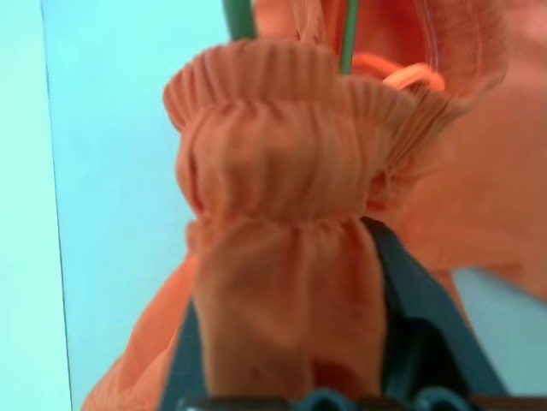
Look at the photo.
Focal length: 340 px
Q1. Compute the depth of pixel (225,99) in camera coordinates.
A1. Pixel (225,99) sits about 6.5 centimeters away.

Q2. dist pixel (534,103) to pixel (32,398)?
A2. Roughly 39.6 centimeters in a straight line.

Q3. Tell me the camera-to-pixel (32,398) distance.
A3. It's roughly 26.1 centimeters from the lens.

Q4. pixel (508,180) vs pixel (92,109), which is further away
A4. Probably pixel (92,109).

